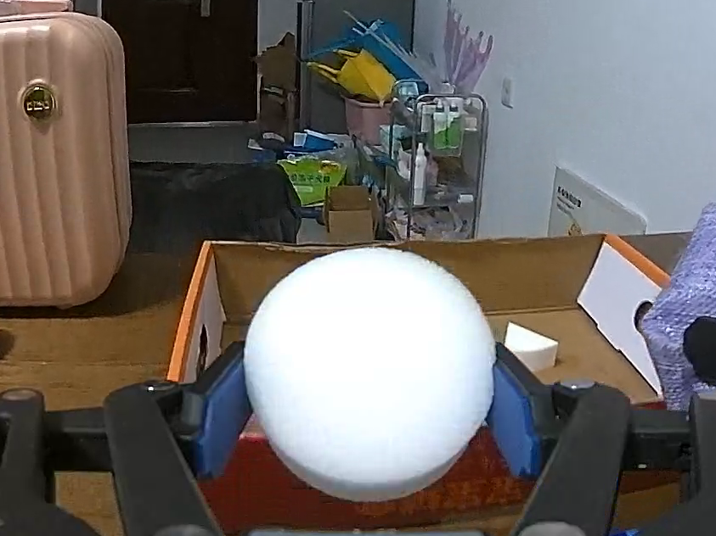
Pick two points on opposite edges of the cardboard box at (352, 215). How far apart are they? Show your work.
Physical size ~ 20.1 cm
Edge pixels: (324, 215), (380, 215)
Size in the image = 380 - 324 = 56 px
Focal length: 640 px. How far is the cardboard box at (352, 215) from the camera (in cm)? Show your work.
Distance from the camera = focal length * physical size / size in the image = 640 * 20.1 / 56 = 229.7 cm
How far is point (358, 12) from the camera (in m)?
2.979
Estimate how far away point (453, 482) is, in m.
0.283
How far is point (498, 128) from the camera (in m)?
2.042
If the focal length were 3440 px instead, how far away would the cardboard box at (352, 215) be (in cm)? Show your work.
Distance from the camera = focal length * physical size / size in the image = 3440 * 20.1 / 56 = 1234.7 cm
